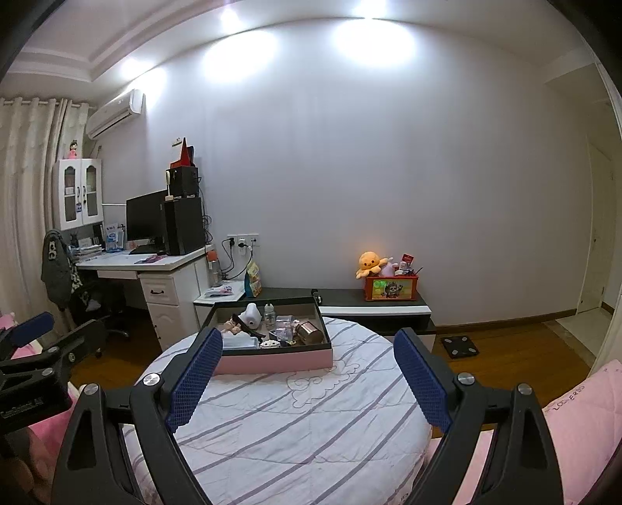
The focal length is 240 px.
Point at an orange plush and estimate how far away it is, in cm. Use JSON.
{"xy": [370, 263], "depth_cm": 142.2}
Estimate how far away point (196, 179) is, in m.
1.485
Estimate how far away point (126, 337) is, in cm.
159.8
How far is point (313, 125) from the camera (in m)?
1.400
